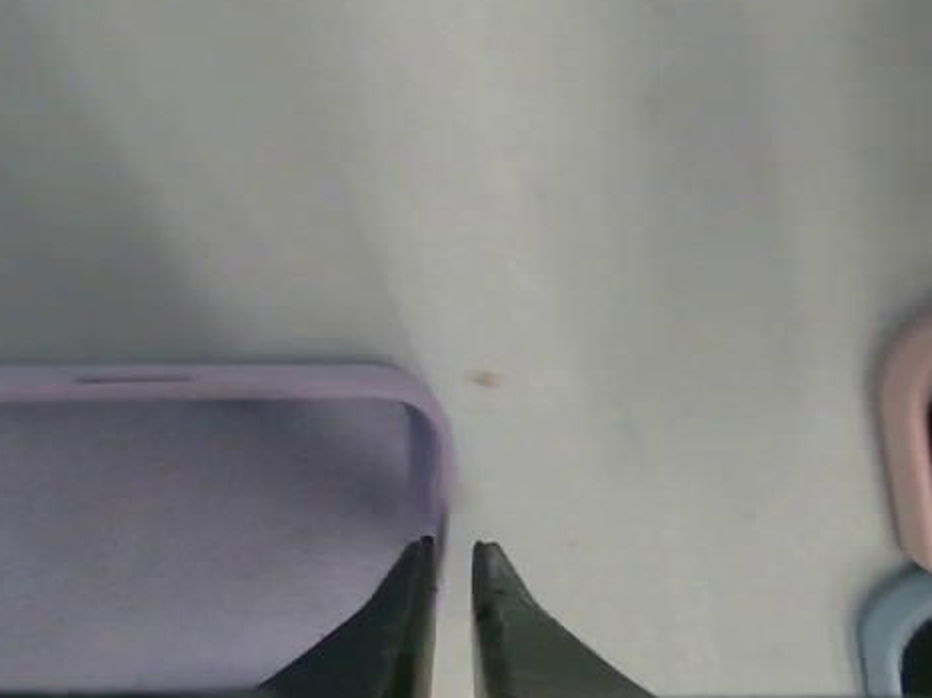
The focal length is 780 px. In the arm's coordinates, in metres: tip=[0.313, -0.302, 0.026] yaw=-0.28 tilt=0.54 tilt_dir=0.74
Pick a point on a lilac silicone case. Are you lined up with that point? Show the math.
Lilac silicone case: at (37, 529)
Going straight down, the gripper lands at: (427, 512)
Offset right in the image ≈ -0.073 m
Offset up in the image ≈ 0.008 m, after correcting for the viewing angle (in raw pixels, the point is below the landing spot)
Image right, in the arm's axes = (cos(yaw), sin(yaw)) = (cos(-0.28), sin(-0.28)) = (0.961, -0.276)
Image up, in the arm's axes = (-sin(yaw), cos(yaw)) = (0.276, 0.961)
Move = offset right × image right + offset up × image up = -0.073 × (0.961, -0.276) + 0.008 × (0.276, 0.961) = (-0.068, 0.028) m
Target = tip + move = (0.313, -0.302) + (-0.068, 0.028) = (0.245, -0.274) m
Length of the move = √((-0.068)² + 0.028²) = 0.074 m
Lined up (within 0.02 m)? 0.074 ≥ 0.02, so no
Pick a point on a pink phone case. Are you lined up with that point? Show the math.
Pink phone case: at (921, 359)
Going straight down, the gripper lands at: (427, 512)
Offset right in the image ≈ 0.114 m
Offset up in the image ≈ 0.024 m
Image right, in the arm's axes = (cos(yaw), sin(yaw)) = (cos(-0.28), sin(-0.28)) = (0.961, -0.276)
Image up, in the arm's axes = (-sin(yaw), cos(yaw)) = (0.276, 0.961)
Move = offset right × image right + offset up × image up = 0.114 × (0.961, -0.276) + 0.024 × (0.276, 0.961) = (0.116, -0.008) m
Target = tip + move = (0.313, -0.302) + (0.116, -0.008) = (0.429, -0.310) m
Length of the move = √(0.116² + (-0.008)²) = 0.116 m
Lined up (within 0.02 m)? 0.116 ≥ 0.02, so no
